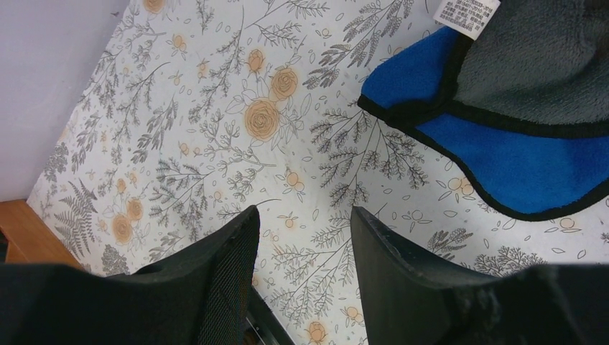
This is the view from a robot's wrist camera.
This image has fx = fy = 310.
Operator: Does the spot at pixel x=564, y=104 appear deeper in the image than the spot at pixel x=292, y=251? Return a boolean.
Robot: false
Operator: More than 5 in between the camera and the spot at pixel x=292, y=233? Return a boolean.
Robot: true
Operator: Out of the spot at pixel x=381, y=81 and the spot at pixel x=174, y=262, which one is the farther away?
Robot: spot at pixel x=381, y=81
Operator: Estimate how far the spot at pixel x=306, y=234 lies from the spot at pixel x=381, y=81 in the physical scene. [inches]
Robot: 5.9
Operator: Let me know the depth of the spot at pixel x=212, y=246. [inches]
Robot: 3.7
